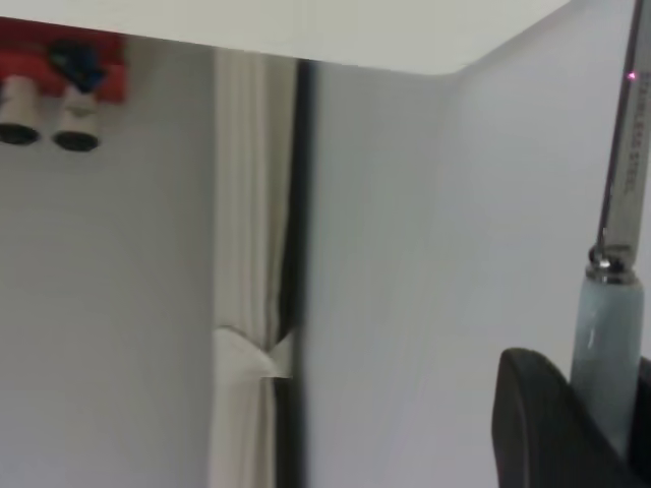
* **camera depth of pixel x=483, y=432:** 60.9 cm
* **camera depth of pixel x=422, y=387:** 73.1 cm
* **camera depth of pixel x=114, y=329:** 142.7 cm
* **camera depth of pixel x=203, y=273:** 149.6 cm
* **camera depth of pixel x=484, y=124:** 63.4 cm
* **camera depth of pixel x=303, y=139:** 122.7 cm
